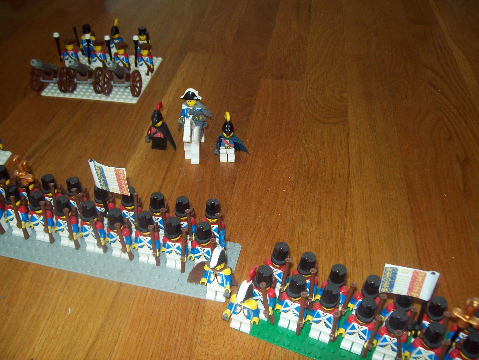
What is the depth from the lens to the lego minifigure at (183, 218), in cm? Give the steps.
Opposite edges: (180, 196), (189, 250)
Physical size across the line of sight ≈ 4.6 cm
Apparent size = √((189 − 180)² + (250 − 196)²) = 55 px
Focal length ≈ 500 px
Distance from the camera = focal length × physical size / apparent size = 500 × 4.6 / 55 = 41.8 cm
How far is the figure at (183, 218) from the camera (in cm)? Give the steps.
Opposite edges: (181, 196), (190, 249)
Physical size across the line of sight ≈ 4.5 cm
Apparent size = √((190 − 181)² + (249 − 196)²) = 54 px
Distance from the camera = focal length × physical size / apparent size = 500 × 4.5 / 54 = 41.7 cm
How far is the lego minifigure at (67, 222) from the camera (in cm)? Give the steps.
Opposite edges: (64, 195), (67, 246)
Physical size across the line of sight ≈ 4.2 cm
Apparent size = √((67 − 64)² + (246 − 195)²) = 51 px
Distance from the camera = focal length × physical size / apparent size = 500 × 4.2 / 51 = 41.2 cm
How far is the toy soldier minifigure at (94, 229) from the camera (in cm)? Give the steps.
Opposite edges: (88, 200), (95, 252)
Physical size across the line of sight ≈ 4.2 cm
Apparent size = √((95 − 88)² + (252 − 200)²) = 52 px
Distance from the camera = focal length × physical size / apparent size = 500 × 4.2 / 52 = 40.4 cm
